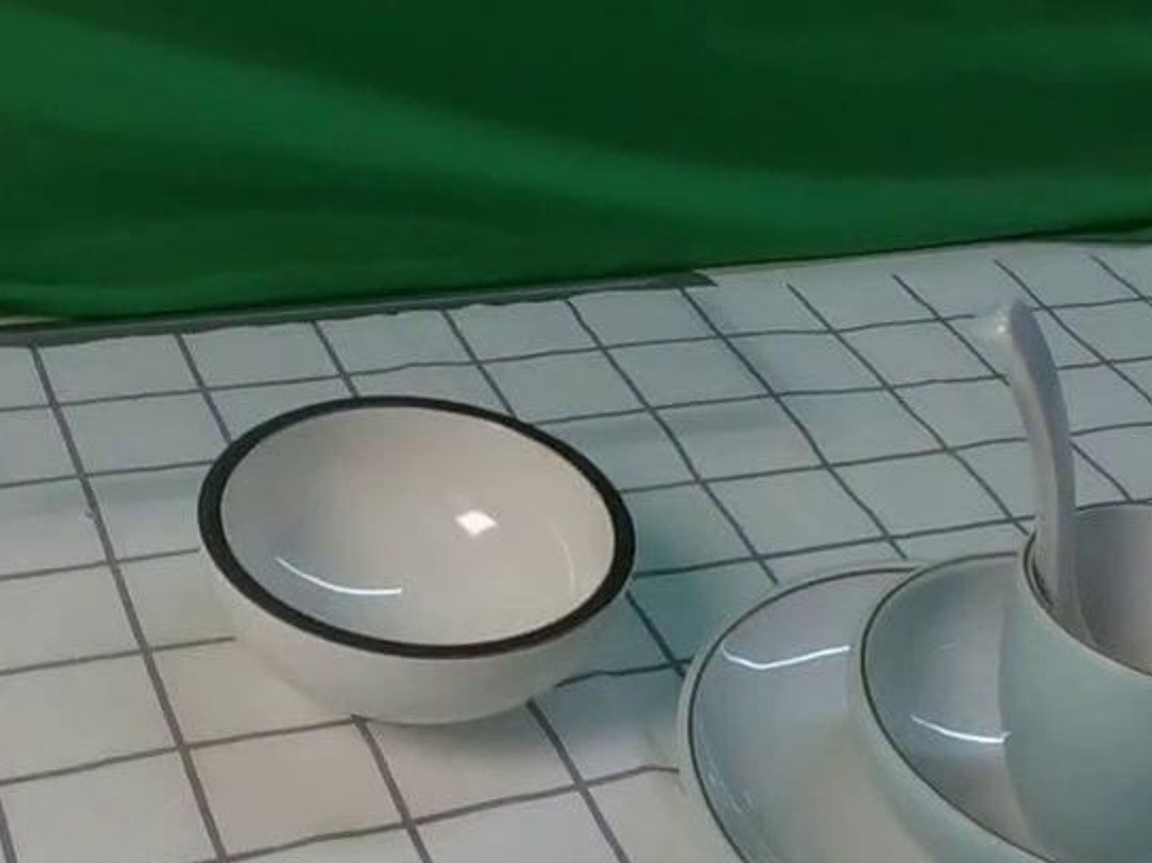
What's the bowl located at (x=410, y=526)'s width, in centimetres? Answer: 10.8 centimetres
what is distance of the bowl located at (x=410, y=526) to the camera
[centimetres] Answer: 53.1 centimetres
